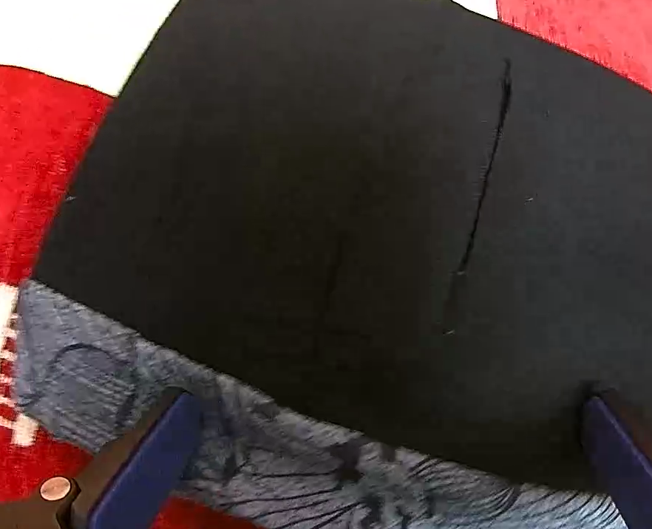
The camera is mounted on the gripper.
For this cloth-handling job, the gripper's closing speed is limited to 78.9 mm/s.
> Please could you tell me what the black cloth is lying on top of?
A red and white fabric
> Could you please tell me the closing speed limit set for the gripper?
78.9 mm/s
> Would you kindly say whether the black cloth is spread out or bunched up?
The black cloth is spread out mostly flat, with a few creases.
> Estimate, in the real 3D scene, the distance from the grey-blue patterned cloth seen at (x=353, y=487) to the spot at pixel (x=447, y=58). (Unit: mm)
128
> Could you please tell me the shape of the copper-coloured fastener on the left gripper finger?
Round
